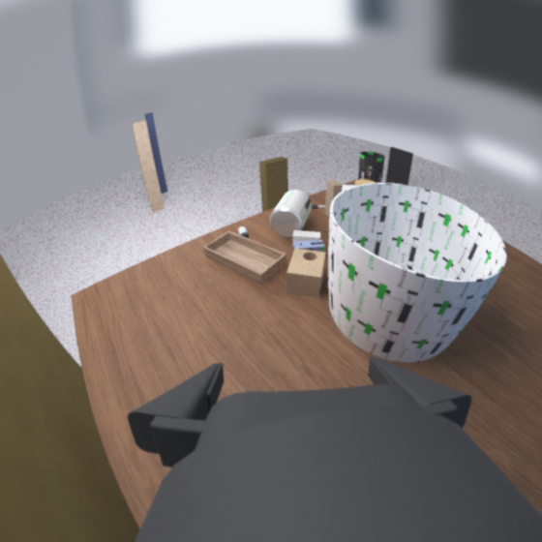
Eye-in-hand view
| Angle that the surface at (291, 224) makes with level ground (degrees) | 90 |
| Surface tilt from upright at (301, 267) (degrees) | 90 |
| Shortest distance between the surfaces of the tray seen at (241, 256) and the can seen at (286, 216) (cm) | 6 |
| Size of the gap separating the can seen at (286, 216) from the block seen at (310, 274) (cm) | 10 |
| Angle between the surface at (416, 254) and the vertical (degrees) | 6 |
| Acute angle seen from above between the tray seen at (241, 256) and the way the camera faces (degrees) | 50 |
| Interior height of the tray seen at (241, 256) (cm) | 2 |
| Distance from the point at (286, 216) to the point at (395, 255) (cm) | 24 |
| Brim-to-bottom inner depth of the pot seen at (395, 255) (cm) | 16 |
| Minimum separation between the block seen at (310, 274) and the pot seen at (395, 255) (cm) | 1 |
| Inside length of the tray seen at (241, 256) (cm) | 15 |
